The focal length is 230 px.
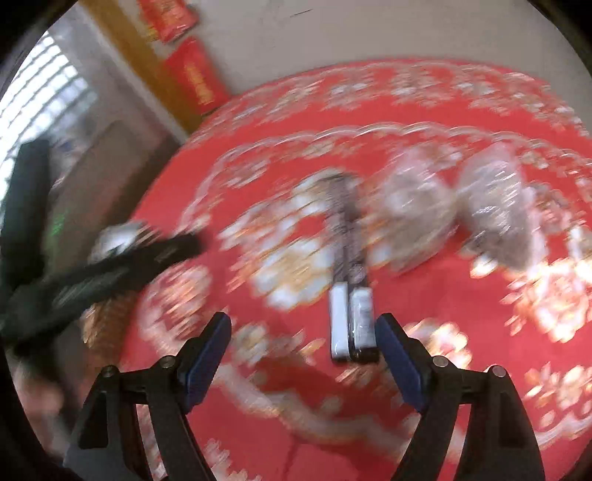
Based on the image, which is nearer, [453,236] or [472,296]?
[472,296]

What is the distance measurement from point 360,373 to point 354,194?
0.431 feet

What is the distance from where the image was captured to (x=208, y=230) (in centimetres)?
22.7

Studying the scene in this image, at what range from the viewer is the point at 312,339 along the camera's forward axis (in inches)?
5.26

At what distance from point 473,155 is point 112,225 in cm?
77.5

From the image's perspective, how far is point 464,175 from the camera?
10.8 cm

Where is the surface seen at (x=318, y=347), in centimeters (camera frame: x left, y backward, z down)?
(-1.0, -12.9, 5.6)

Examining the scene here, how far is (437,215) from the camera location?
113 mm

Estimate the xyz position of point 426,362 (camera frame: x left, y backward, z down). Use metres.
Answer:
(-0.047, -0.069, 0.040)

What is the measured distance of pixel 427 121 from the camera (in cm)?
18.7

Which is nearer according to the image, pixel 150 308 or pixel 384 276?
pixel 384 276

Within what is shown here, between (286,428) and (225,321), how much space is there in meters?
0.08

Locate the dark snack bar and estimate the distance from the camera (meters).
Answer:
(349,266), 0.146 meters

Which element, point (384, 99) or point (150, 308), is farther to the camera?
point (384, 99)

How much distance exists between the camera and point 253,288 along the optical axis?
16.9 centimetres

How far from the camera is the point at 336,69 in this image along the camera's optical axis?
357 millimetres

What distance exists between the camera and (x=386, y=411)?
0.10 meters

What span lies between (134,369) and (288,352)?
0.19 meters
